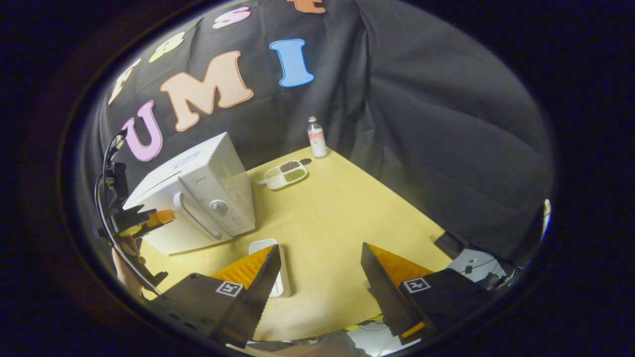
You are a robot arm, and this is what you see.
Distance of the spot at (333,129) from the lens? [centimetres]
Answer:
76.5 centimetres.
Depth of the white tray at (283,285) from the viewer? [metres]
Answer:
0.227 metres.
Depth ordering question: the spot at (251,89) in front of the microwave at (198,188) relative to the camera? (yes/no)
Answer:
No.
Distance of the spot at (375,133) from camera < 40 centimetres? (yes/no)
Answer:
No.
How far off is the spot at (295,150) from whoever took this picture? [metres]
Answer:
0.761 metres.
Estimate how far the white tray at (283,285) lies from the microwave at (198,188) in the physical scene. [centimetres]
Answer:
27.8 centimetres.
